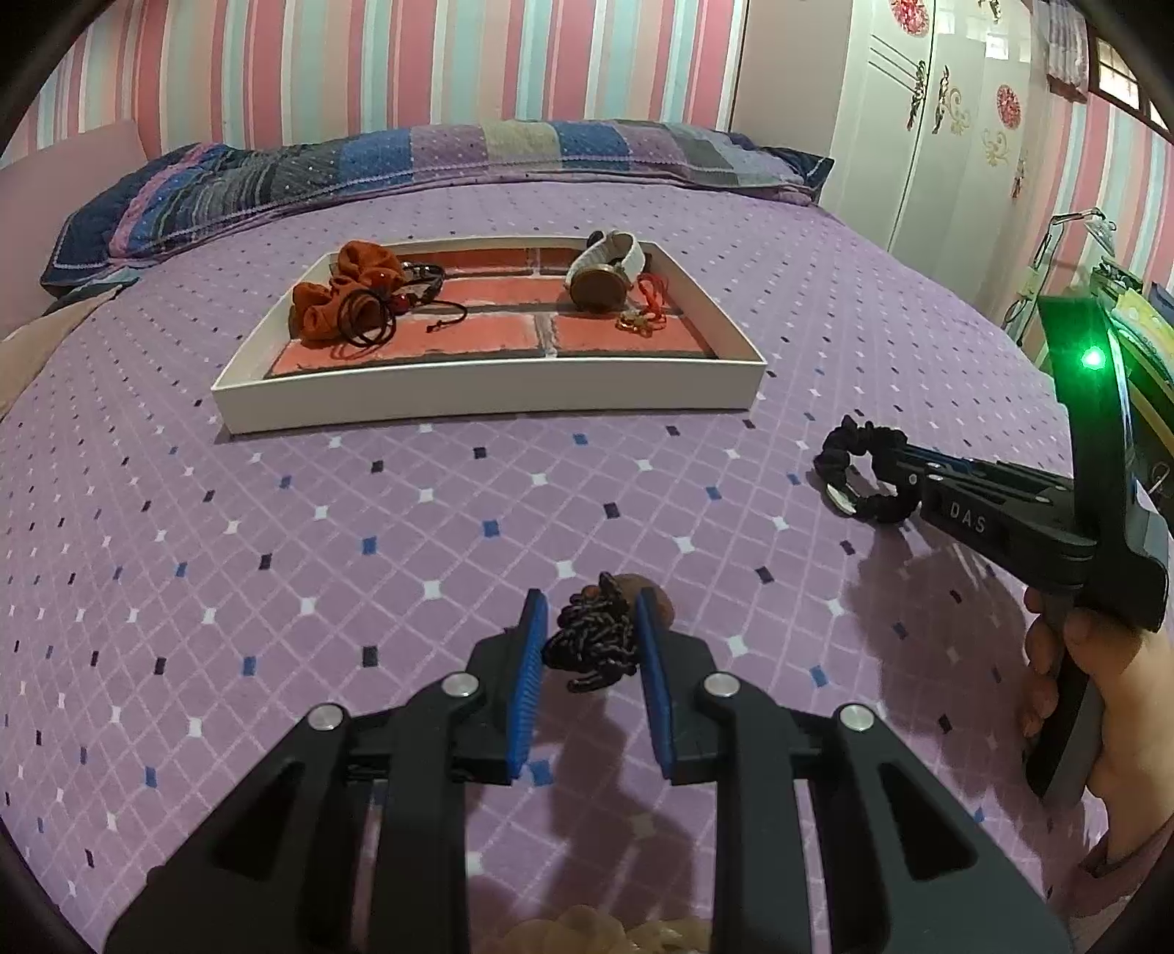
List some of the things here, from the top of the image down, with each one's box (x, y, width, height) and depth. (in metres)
white wristwatch: [564, 231, 82, 82]; 0.313 m
white shallow box: [212, 236, 553, 198]; 0.199 m
orange scrunchie: [290, 241, 117, 100]; 0.271 m
red cord: [637, 272, 31, 59]; 0.392 m
black hair tie: [338, 285, 59, 64]; 0.276 m

